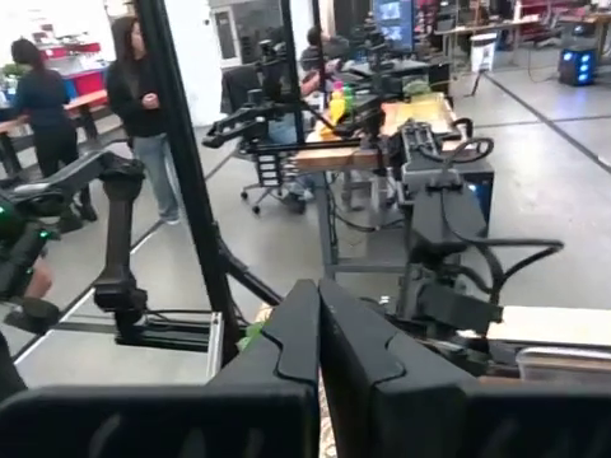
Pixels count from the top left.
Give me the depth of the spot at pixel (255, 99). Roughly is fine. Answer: 84 inches.
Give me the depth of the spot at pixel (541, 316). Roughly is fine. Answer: 33 inches.
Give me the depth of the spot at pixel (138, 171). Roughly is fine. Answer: 32 inches.
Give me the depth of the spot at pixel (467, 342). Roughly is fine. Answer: 17 inches.
